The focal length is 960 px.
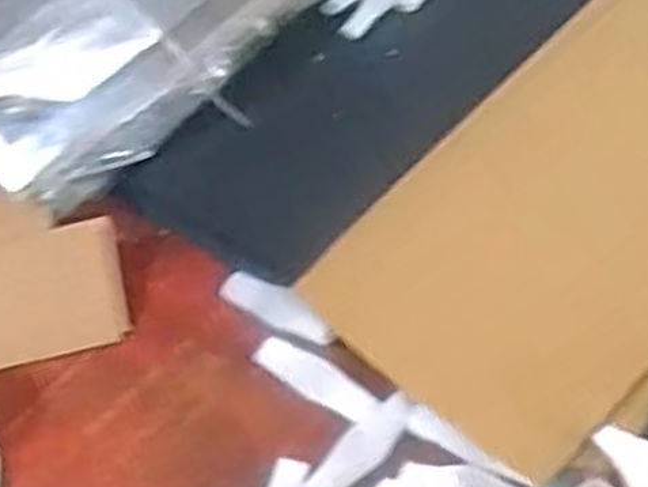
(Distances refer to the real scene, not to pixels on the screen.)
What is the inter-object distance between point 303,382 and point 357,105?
0.245 m

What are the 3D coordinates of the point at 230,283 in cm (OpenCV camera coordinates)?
(-6.0, 2.7, 65.9)

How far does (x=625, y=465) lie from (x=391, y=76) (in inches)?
15.21

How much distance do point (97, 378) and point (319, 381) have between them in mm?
156

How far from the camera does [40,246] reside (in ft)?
2.287

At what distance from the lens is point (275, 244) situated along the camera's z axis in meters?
0.702

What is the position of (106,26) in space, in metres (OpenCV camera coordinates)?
(-0.144, -0.147, 0.689)

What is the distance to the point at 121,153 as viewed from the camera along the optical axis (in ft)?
2.347

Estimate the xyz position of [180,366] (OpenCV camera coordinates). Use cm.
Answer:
(-9.0, 8.0, 64.5)

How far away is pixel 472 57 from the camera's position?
75.6 centimetres

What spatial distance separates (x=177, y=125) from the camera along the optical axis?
0.732 m

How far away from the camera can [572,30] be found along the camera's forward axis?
687mm

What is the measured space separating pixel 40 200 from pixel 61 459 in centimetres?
18.3

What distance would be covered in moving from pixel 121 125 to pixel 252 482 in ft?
0.919

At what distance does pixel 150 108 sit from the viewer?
72.6cm

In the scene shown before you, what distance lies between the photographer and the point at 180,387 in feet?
2.090

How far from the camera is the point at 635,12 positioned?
2.301 ft

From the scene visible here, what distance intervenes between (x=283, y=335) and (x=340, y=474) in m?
0.102
